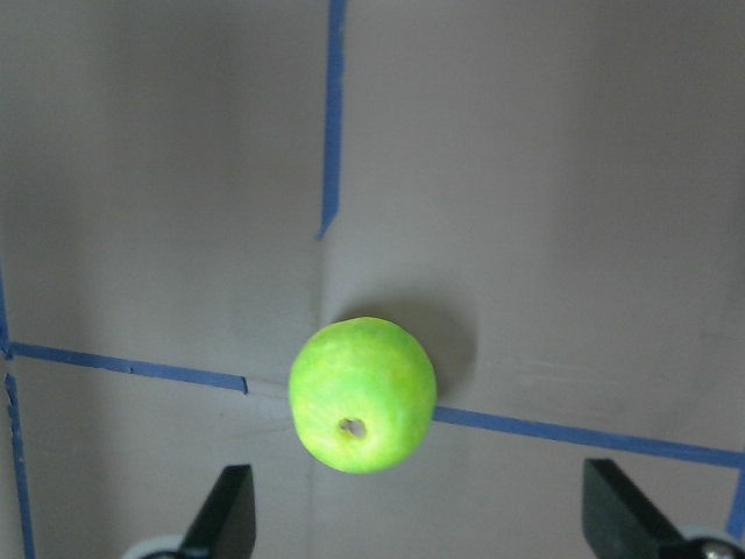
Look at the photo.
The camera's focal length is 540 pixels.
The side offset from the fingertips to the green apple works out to 1.9 cm to the left.
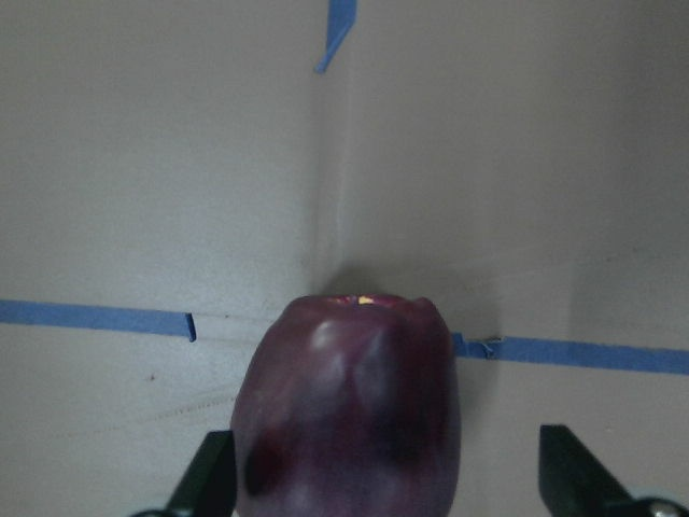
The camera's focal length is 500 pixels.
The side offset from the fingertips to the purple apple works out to 1.2 cm to the left.
